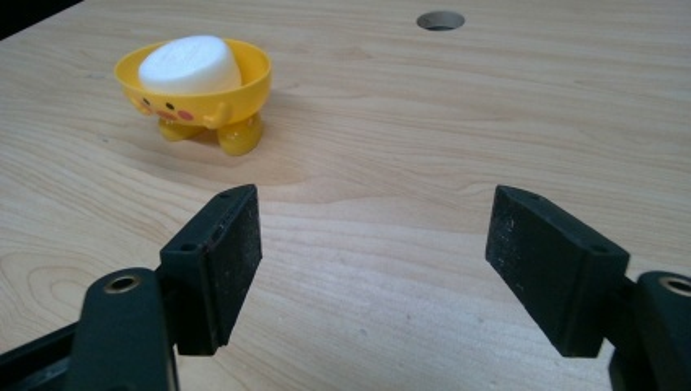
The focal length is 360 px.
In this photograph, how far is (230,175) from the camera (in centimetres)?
24.9

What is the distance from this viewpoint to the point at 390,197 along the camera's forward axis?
22.0cm

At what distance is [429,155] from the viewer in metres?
0.240

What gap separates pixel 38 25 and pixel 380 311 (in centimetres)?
61.9

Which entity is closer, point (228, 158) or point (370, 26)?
point (228, 158)

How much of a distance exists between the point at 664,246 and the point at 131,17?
60.1 centimetres

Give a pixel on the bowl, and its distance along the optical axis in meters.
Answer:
(196, 90), 0.228 meters

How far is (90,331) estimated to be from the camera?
2.09 inches

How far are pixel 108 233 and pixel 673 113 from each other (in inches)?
15.31

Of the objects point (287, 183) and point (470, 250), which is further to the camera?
point (287, 183)

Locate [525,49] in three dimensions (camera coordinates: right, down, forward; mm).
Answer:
(163, -132, 319)

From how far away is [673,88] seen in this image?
0.262 m

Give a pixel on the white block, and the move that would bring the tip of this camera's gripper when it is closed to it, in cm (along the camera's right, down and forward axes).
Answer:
[191,67], offset (-10.9, -9.0, 11.7)

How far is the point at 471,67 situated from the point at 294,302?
0.249 metres

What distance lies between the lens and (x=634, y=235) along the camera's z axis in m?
0.186

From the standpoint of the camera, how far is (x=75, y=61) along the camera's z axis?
0.404 m

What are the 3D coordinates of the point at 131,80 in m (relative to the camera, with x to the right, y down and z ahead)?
(-0.155, -0.083, 0.255)

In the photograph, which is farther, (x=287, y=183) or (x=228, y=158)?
(x=228, y=158)

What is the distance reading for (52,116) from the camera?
0.329m
